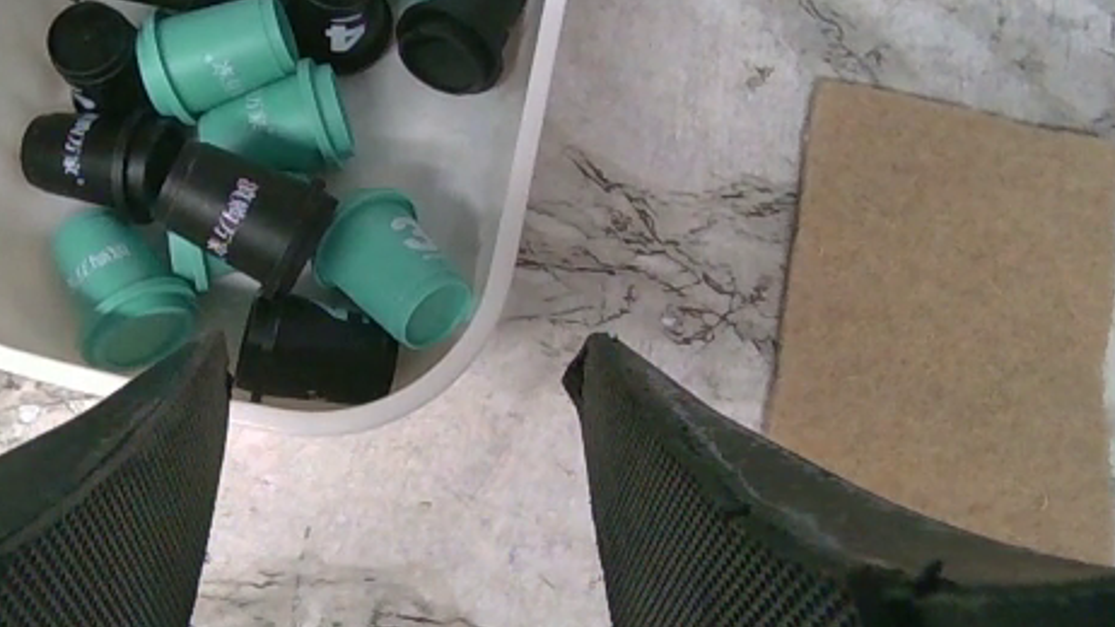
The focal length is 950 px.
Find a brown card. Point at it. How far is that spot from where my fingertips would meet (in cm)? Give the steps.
Where the fingertips would meet: at (382, 366), depth ≈ 14.9 cm
Brown card: at (952, 271), depth ≈ 29.5 cm
Ahead = object depth - fingertip depth = 29.5 - 14.9 = 14.6 cm
Right of the fingertips ≈ 17.3 cm
Down from the fingertips ≈ -1.2 cm
Total distance = √(ahead² + right² + down²) = √(14.6² + 17.3² + (-1.2)²) = 22.7 cm
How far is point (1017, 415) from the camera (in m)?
0.282
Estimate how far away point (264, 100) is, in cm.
28.7
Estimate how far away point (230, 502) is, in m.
0.283
